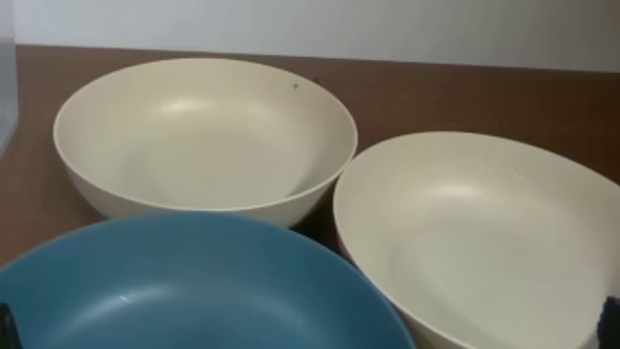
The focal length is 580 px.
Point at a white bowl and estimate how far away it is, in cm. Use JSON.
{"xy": [208, 135], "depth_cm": 46.2}
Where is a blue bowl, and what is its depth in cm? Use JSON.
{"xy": [208, 332], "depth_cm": 28.9}
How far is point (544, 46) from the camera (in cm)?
66.0
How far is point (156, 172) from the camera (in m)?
0.416
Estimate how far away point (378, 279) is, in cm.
33.8
